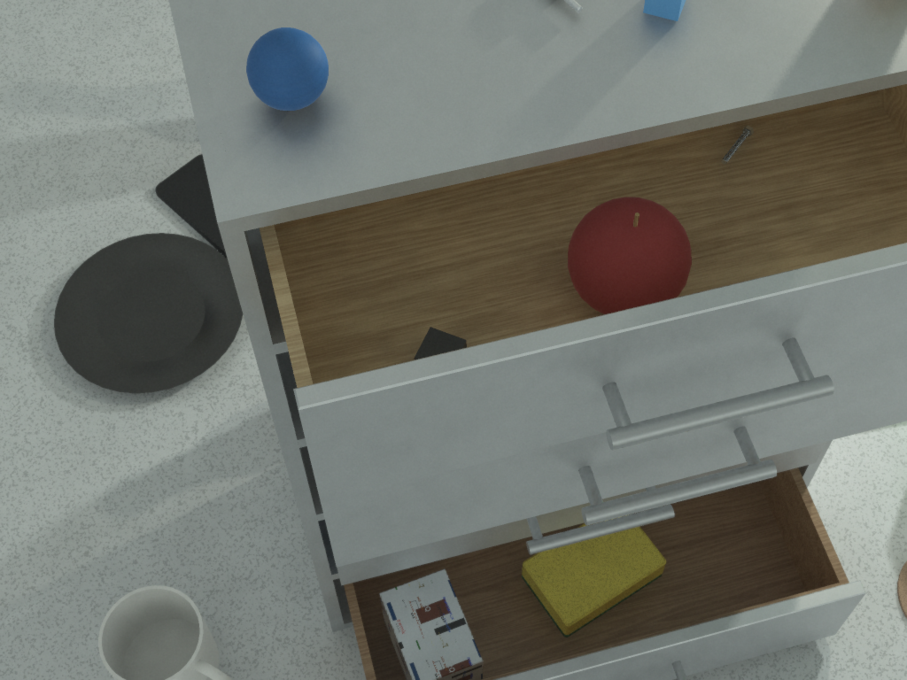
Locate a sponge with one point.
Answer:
[592,575]

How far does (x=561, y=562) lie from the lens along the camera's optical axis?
1.197m

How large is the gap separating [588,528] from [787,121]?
1.213ft

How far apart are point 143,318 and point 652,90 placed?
0.818 metres

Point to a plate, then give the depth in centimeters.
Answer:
(148, 312), 139.3 centimeters

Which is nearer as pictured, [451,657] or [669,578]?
[451,657]

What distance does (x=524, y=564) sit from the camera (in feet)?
3.927

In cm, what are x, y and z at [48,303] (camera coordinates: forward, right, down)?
(140.5, -43.3, -3.9)

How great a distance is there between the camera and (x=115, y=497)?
50.73 inches

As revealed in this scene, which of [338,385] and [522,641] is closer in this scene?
[338,385]

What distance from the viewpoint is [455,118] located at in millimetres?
697

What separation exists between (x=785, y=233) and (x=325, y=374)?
0.965 ft

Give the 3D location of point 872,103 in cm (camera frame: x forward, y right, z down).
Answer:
(85.9, 27.4, -15.5)

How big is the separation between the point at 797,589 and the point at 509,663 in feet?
0.907

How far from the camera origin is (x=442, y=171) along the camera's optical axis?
679mm

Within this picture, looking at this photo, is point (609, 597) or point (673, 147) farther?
point (609, 597)

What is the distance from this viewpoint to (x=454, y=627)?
112.4cm

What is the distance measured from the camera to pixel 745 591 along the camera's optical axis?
1216mm

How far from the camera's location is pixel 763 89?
705 millimetres
